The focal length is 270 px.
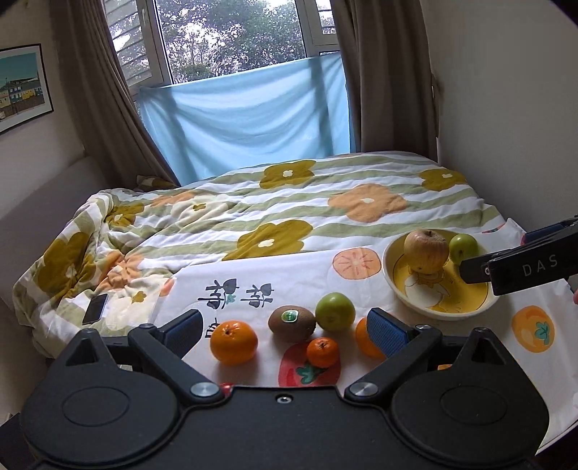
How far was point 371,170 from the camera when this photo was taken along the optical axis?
114.0 centimetres

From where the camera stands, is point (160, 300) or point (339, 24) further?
point (339, 24)

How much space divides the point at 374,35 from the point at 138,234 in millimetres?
1555

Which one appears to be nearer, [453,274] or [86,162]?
[453,274]

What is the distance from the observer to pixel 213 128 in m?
1.544

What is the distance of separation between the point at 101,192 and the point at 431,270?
1.484 m

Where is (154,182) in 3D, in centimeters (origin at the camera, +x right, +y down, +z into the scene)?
(-86.2, -45.8, 160.9)

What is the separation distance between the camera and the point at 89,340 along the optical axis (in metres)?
0.077

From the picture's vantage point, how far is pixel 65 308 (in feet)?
2.327

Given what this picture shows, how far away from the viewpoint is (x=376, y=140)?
143.8 centimetres

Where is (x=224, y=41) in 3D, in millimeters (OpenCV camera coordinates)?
(-360, -1264, 1232)

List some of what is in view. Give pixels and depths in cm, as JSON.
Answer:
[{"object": "small green apple", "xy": [462, 248], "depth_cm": 35.8}, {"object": "kiwi", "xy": [292, 323], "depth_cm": 33.0}, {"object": "big brownish apple", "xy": [425, 249], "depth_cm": 35.1}, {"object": "small mandarin", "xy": [322, 351], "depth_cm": 29.8}]

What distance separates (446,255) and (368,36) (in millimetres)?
1350

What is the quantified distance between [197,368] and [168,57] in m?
1.774

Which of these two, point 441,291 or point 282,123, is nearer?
point 441,291

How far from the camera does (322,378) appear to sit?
11.68 inches

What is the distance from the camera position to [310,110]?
58.98 inches

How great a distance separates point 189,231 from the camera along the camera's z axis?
3.422 ft
